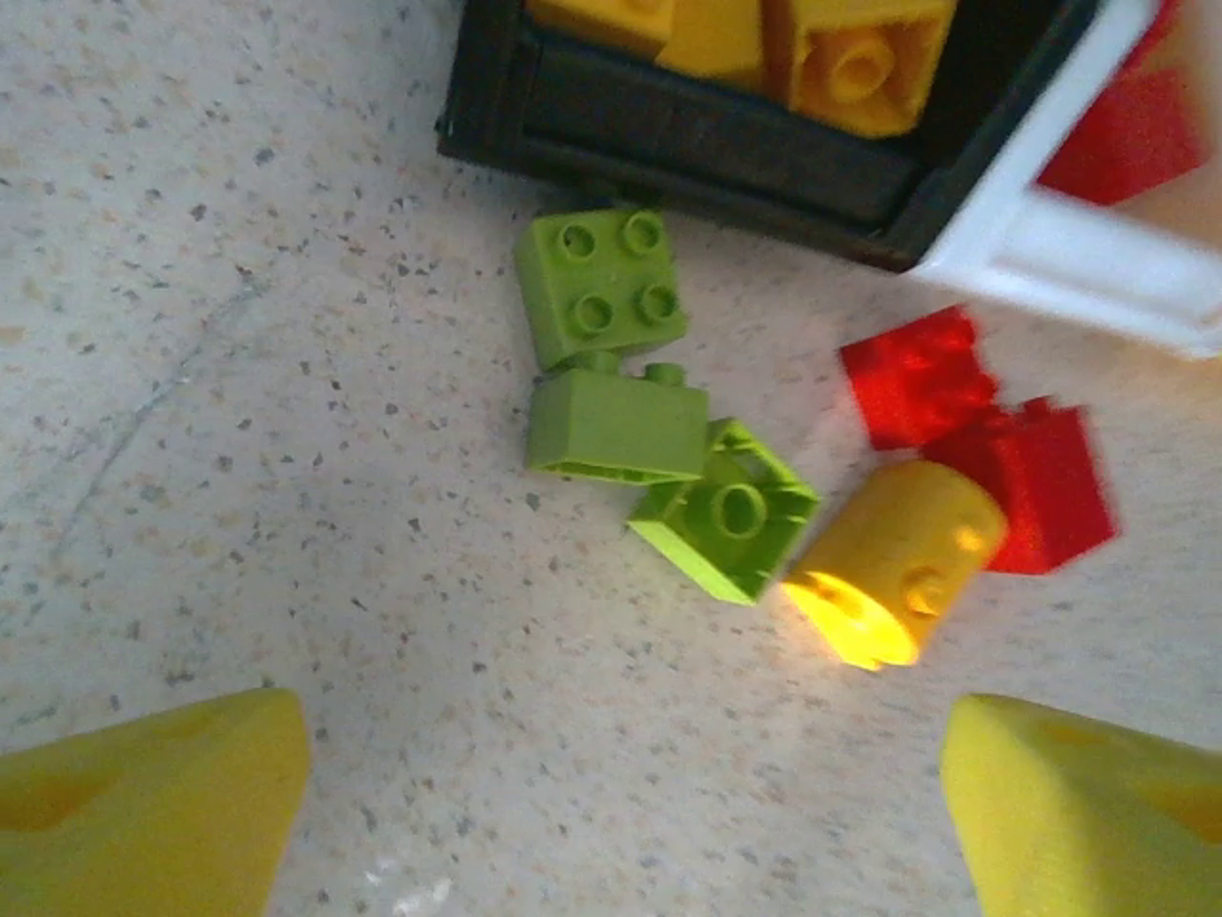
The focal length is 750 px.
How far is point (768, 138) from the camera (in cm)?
16.0
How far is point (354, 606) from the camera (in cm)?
16.1
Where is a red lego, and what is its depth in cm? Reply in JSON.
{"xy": [923, 386], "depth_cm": 19.8}
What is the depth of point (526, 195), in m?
0.182
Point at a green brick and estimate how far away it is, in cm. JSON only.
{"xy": [596, 276], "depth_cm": 16.7}
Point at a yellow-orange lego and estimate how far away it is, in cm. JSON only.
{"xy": [909, 539], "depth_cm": 18.4}
